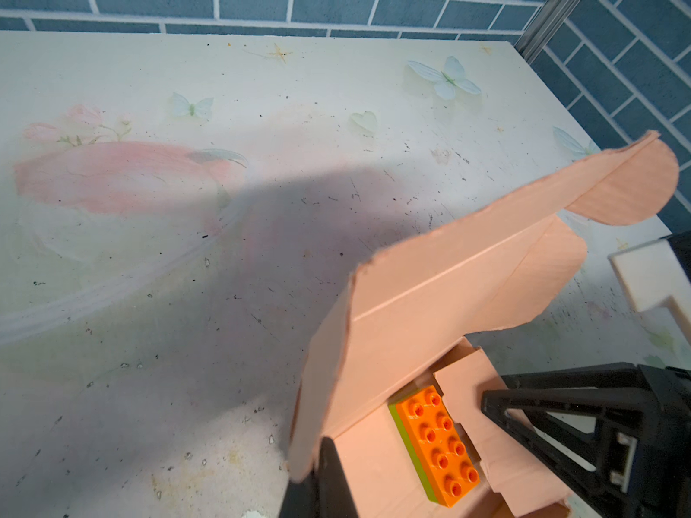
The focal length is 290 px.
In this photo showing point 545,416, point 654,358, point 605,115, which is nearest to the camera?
point 545,416

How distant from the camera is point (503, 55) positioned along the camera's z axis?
572mm

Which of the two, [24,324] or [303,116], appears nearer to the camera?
[24,324]

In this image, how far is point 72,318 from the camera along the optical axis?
0.589ft

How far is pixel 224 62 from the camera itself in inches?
13.61

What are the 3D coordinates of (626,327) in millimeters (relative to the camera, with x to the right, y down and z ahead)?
(305, 72, 350)

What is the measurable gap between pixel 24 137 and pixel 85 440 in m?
0.243

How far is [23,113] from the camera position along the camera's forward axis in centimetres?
23.8

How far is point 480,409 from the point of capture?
0.208 meters

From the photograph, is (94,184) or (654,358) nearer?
(94,184)

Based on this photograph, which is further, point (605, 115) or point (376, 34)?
point (605, 115)

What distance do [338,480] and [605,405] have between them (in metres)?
0.164

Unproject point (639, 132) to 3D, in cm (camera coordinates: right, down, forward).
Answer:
(47.0, -18.8, 54.6)

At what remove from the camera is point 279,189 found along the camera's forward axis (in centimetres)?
28.6

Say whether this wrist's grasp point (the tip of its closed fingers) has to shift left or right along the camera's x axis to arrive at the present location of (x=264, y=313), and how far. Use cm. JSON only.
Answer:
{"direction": "left", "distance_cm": 5.5}

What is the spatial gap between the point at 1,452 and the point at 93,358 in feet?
0.201

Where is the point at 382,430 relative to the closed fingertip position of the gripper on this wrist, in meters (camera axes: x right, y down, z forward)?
(0.037, 0.058, 0.117)

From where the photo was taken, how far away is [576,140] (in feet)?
1.677

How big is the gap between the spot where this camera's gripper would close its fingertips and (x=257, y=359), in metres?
0.130

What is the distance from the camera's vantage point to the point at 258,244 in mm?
251

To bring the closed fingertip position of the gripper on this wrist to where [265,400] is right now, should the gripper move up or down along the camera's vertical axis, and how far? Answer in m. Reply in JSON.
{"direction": "down", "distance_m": 0.036}

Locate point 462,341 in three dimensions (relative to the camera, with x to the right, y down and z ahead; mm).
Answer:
(89, 61, 232)

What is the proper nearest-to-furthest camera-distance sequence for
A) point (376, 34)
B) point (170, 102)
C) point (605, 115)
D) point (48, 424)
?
point (48, 424) < point (170, 102) < point (376, 34) < point (605, 115)

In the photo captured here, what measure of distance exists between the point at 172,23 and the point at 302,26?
0.166 metres

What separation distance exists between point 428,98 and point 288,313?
0.364 meters

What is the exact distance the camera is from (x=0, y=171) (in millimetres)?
209

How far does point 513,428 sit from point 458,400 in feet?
0.111
